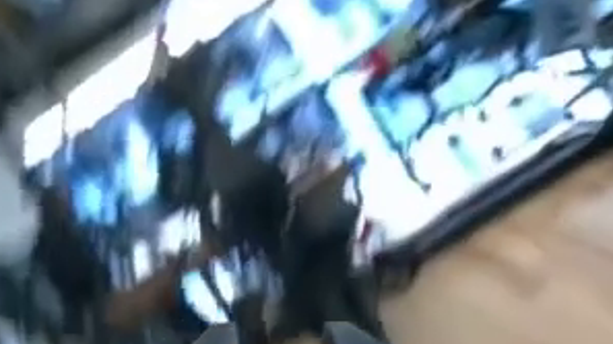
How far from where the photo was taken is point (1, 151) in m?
2.340

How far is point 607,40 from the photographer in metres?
4.279

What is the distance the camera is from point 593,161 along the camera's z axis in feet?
2.554

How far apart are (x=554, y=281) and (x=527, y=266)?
52 millimetres

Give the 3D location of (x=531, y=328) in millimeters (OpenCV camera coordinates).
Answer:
(170, 120, 522)

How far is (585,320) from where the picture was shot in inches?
19.38

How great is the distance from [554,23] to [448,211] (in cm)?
382.4

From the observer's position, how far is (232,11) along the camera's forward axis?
4.238 meters

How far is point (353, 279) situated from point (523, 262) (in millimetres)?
163

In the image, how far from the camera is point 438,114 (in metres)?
4.394

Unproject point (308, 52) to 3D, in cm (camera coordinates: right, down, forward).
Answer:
(-0.2, -73.6, 432.7)

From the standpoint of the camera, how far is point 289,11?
4297mm

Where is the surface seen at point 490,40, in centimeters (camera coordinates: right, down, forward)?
(110.0, -78.9, 434.0)

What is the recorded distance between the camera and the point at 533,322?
527 mm

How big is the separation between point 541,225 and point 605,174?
9.6cm

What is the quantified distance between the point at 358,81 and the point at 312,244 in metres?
3.820

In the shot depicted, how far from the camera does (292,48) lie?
4.312m
